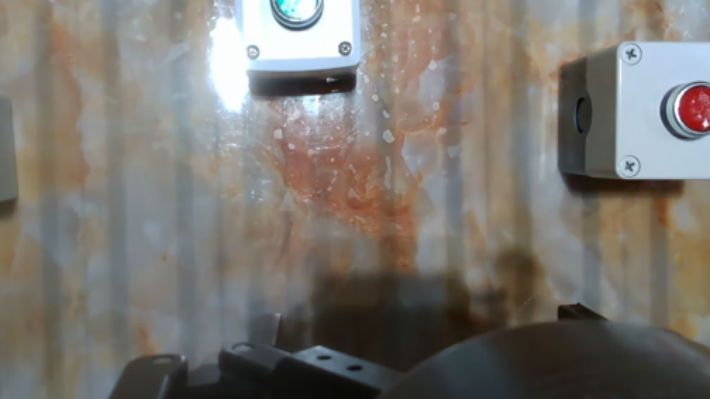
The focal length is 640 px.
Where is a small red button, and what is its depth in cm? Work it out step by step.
Pixel: (700, 107)
Endpoints: (701, 85), (701, 131)
Span in the image = 131 - 85 = 46 px
Actual span ~ 2.4 cm
Depth = focal length * actual span / span in the image = 640 * 2.4 / 46 = 33.4 cm
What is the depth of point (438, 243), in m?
0.431
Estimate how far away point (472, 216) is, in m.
0.431
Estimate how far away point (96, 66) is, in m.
0.429
